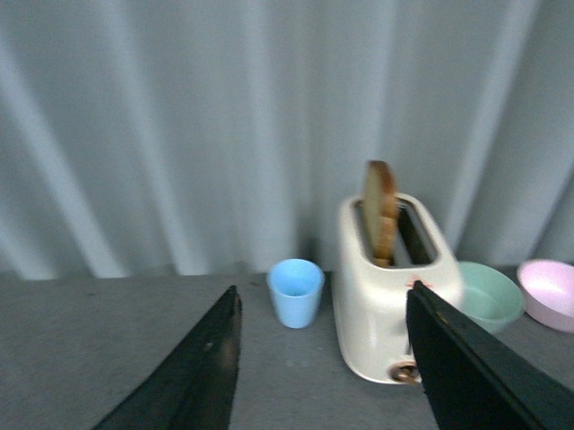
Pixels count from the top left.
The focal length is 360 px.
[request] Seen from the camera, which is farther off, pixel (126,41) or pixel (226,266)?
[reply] Pixel (226,266)
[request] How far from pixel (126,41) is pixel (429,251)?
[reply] 44.8 cm
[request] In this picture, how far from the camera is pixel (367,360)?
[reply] 43.5 cm
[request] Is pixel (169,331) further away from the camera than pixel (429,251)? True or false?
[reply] True
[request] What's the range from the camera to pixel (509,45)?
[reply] 43.4 cm
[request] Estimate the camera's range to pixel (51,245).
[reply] 62.9 cm
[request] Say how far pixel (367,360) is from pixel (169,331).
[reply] 30.9 cm
